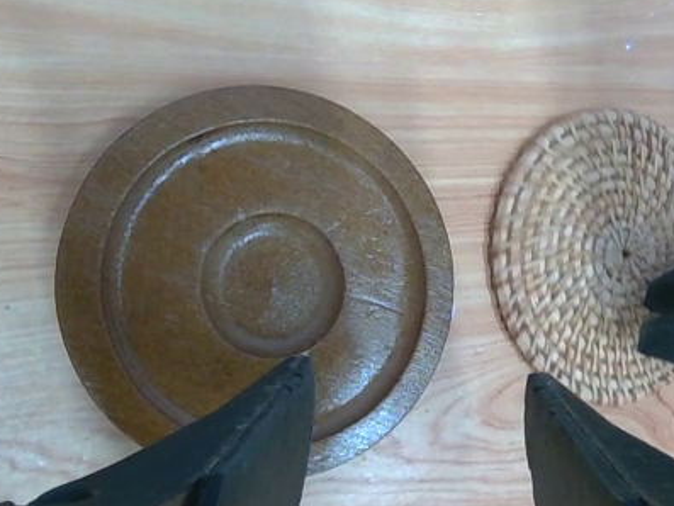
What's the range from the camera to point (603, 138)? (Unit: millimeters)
I'd say 234 mm.
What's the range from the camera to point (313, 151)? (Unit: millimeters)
I'd say 194 mm.
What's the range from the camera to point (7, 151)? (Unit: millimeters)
I'd say 180 mm.
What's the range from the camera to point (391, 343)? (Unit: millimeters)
I'd say 198 mm.
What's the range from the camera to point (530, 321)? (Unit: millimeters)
I'd say 221 mm.
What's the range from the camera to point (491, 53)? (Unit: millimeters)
I'd say 225 mm.
